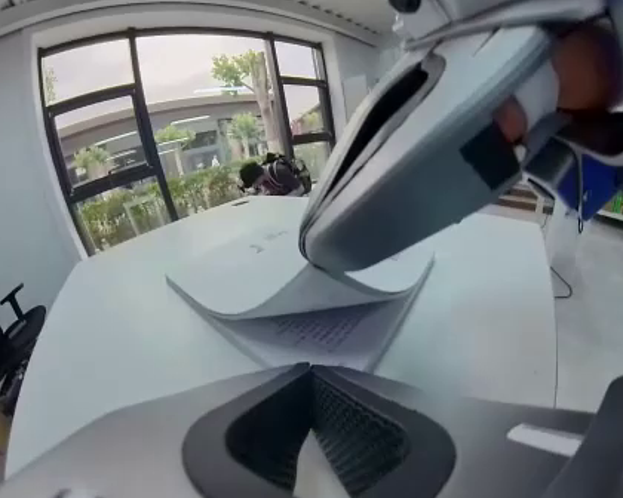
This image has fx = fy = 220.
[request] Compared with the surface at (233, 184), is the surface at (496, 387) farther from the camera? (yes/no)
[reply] no
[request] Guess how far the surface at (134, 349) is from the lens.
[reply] approx. 0.15 m
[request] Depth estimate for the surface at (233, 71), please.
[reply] approx. 2.20 m
